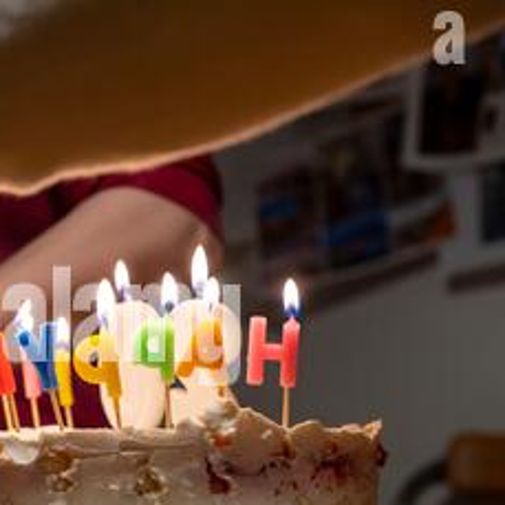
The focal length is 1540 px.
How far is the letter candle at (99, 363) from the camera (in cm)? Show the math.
Edge pixels: (103, 279), (112, 427)
True size ≈ 9.0 cm
Apparent size = √((112 − 103)² + (427 − 279)²) = 148 px
Distance from the camera = focal length × true size / apparent size = 1540 × 9.0 / 148 = 93.6 cm
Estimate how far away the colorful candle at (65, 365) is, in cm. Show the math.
Edge pixels: (60, 316), (66, 426)
True size ≈ 6.7 cm
Apparent size = √((66 − 60)² + (426 − 316)²) = 110 px
Distance from the camera = focal length × true size / apparent size = 1540 × 6.7 / 110 = 93.8 cm
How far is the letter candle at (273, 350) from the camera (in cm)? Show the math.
Edge pixels: (292, 278), (283, 426)
True size ≈ 9.1 cm
Apparent size = √((292 − 283)² + (426 − 278)²) = 148 px
Distance from the camera = focal length × true size / apparent size = 1540 × 9.1 / 148 = 94.7 cm
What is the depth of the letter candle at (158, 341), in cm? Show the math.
Edge pixels: (167, 274), (163, 426)
True size ≈ 9.1 cm
Apparent size = √((167 − 163)² + (426 − 274)²) = 152 px
Distance from the camera = focal length × true size / apparent size = 1540 × 9.1 / 152 = 92.2 cm
